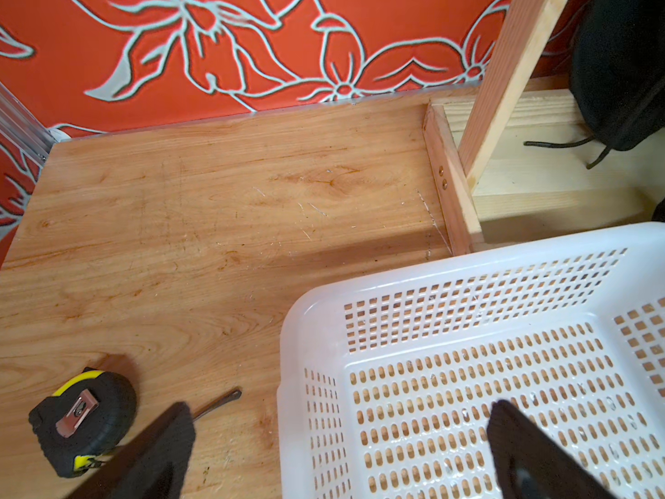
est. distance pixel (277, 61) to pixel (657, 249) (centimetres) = 49.2
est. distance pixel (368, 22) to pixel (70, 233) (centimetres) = 49.0
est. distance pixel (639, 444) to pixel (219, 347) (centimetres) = 39.5
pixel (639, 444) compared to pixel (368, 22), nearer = pixel (639, 444)
